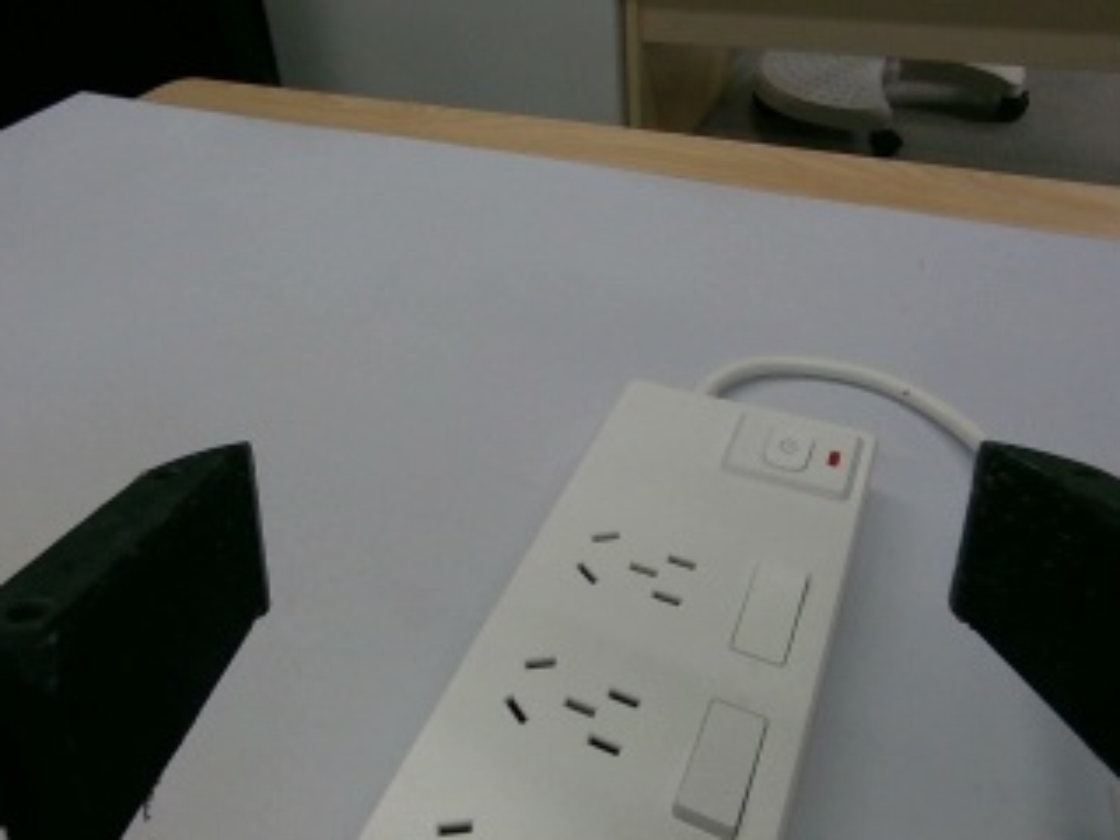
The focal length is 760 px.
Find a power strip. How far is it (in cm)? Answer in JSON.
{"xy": [652, 645], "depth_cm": 19.6}
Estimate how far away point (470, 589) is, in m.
0.244
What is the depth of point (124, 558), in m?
0.068
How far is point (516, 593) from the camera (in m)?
0.212
